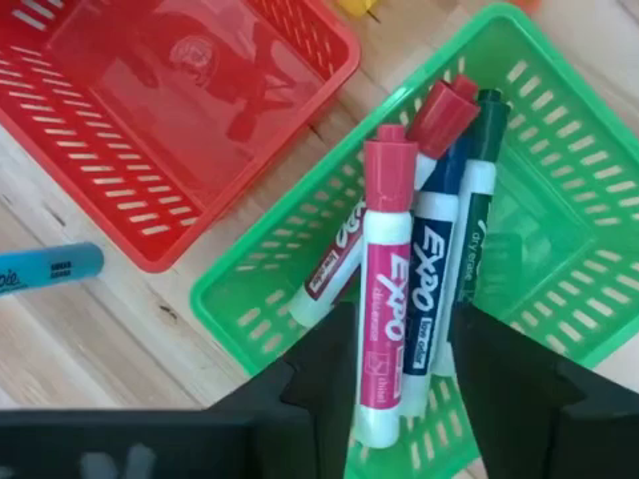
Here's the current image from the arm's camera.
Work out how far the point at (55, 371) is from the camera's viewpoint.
9.6 inches

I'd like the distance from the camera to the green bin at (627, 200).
5.8 inches

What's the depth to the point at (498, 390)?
2.9 inches

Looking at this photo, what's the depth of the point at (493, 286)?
7.6 inches

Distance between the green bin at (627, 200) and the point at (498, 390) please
4.6 inches

